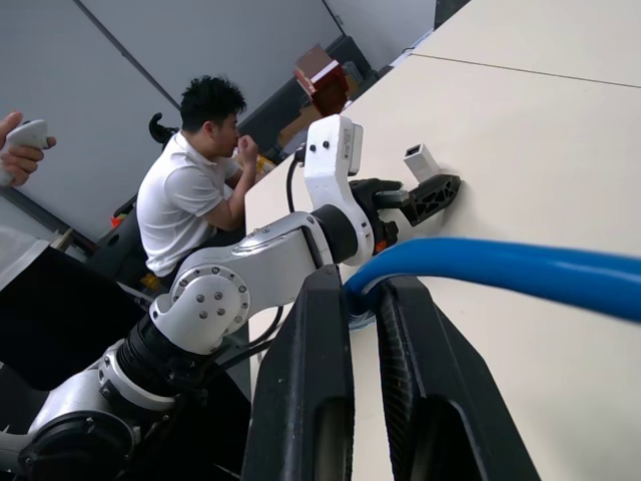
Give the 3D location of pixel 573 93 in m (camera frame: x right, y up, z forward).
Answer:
(0.237, 0.135, 0.362)

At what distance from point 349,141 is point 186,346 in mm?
197

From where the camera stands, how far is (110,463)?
0.855 ft

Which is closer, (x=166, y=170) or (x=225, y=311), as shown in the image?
(x=225, y=311)

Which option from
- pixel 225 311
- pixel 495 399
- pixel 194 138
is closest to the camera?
pixel 495 399

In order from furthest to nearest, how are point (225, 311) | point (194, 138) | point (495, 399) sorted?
point (194, 138), point (225, 311), point (495, 399)

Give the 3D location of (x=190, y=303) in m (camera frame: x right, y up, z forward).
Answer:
(-0.081, -0.041, 0.257)

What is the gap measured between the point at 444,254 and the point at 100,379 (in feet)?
0.973

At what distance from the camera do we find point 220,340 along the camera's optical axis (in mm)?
278

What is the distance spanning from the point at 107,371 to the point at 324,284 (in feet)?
0.840

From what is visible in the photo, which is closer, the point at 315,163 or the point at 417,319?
the point at 417,319

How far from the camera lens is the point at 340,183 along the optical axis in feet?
1.007

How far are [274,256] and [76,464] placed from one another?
18.1 centimetres

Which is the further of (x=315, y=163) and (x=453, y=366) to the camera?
(x=315, y=163)

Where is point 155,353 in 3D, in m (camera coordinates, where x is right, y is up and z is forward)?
(-0.110, -0.078, 0.271)

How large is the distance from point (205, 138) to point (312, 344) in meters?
1.116

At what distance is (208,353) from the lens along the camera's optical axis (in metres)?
0.282

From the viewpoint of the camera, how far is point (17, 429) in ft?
0.883

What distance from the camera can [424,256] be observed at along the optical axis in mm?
65

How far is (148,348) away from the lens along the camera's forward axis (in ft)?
0.891

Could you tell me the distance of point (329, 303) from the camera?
2.99 inches

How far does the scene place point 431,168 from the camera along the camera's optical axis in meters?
0.391
